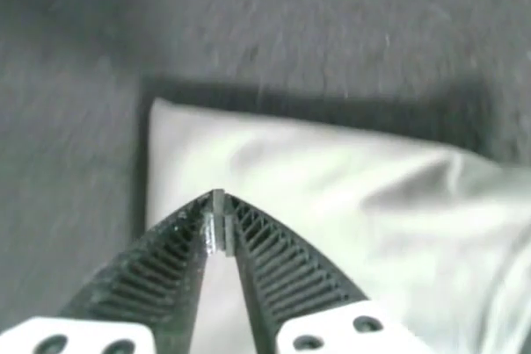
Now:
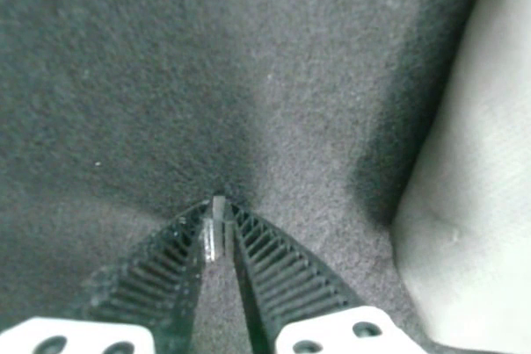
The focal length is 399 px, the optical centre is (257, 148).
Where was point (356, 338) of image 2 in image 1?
on the gripper
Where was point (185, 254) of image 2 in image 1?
on the gripper
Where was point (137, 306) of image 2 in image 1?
on the gripper
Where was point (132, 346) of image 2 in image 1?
on the gripper
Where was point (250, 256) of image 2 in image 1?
on the gripper
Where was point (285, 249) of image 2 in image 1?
on the gripper
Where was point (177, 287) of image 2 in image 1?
on the gripper
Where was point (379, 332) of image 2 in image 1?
on the gripper
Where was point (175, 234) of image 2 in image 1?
on the gripper
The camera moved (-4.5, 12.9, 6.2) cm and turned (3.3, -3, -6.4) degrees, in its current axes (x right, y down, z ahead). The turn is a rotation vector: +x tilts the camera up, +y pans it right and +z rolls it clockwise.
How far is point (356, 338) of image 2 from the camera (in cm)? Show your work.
Match in image 1: it moves with the camera, so can't triangulate
Depth ≈ 7.5 cm
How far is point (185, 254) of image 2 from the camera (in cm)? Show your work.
Match in image 1: it moves with the camera, so can't triangulate
Depth ≈ 10.3 cm
